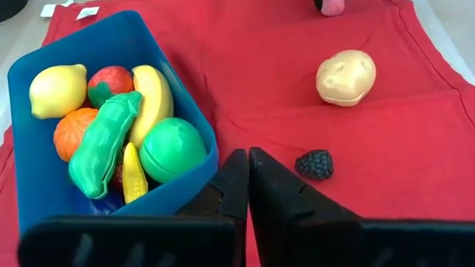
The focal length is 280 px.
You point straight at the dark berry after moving 6.4 cm right and 5.0 cm down.
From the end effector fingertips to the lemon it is 19.9 cm.
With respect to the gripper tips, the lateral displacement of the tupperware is 14.9 cm left.
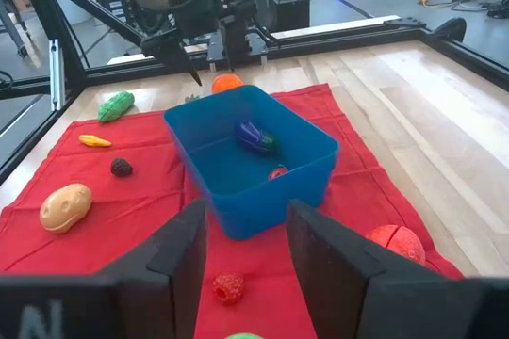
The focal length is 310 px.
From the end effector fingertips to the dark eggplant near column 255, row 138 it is 29.1 cm.
